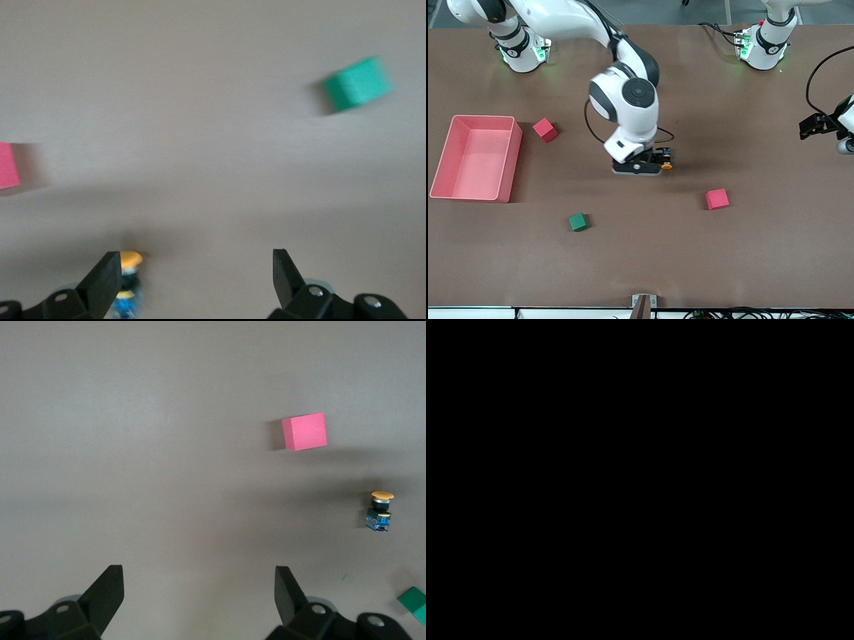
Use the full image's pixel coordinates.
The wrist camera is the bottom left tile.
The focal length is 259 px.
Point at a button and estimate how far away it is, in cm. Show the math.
Position in the image: (379, 511)
Edge pixels: (376, 530), (381, 491)
Size in the image = sqrt((381 - 376)^2 + (530 - 491)^2) = 39 px
True size ≈ 8.0 cm
Depth = focal length * true size / size in the image = 259 * 8.0 / 39 = 53.1 cm
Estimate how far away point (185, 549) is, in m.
0.57
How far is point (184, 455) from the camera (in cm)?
52.5
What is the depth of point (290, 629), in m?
0.09
